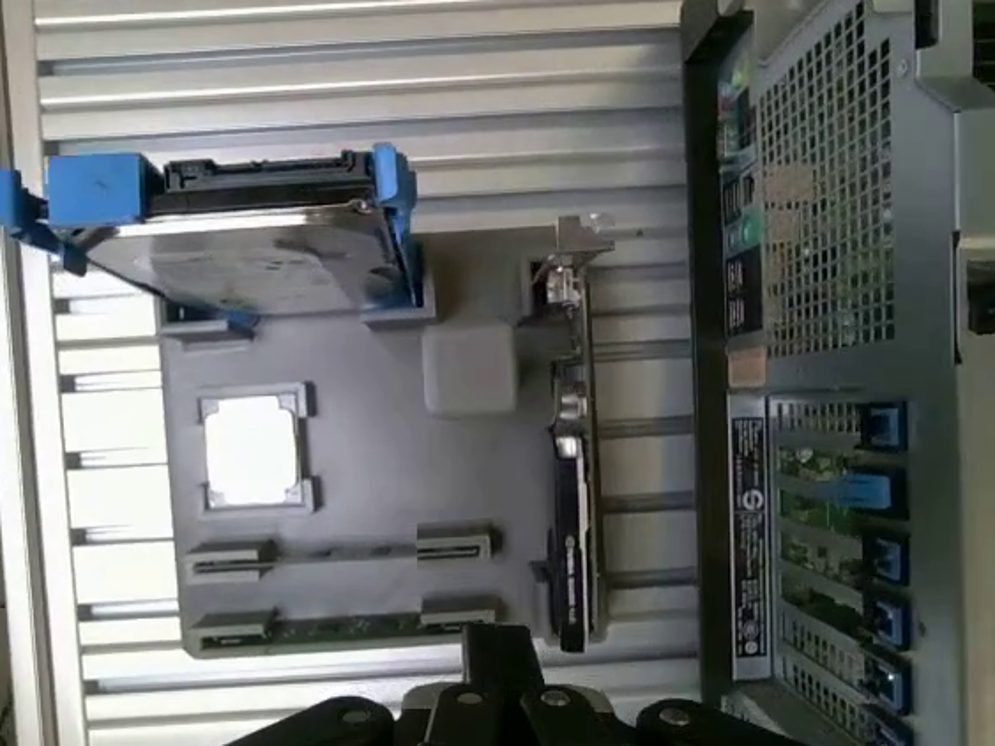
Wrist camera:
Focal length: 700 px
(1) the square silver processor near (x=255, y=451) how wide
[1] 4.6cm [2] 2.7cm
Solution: 1
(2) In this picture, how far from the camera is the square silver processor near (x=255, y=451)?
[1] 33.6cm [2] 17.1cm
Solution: 1
